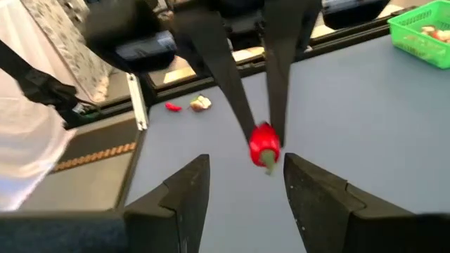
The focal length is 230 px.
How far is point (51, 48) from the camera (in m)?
2.04
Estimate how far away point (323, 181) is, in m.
0.07
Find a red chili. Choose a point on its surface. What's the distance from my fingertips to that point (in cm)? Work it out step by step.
Where the fingertips would meet: pixel (247, 164), depth ≈ 10.9 cm
Red chili: pixel (264, 140), depth ≈ 11.2 cm
Forward = object depth − fingertip depth = 11.2 − 10.9 = 0.3 cm
Right of the fingertips ≈ 0.9 cm
Down from the fingertips ≈ -1.1 cm
Distance = √(forward² + right² + down²) = √(0.3² + 0.9² + (-1.1)²) = 1.5 cm
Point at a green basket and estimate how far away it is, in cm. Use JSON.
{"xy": [430, 49], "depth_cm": 41.6}
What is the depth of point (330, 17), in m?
0.16
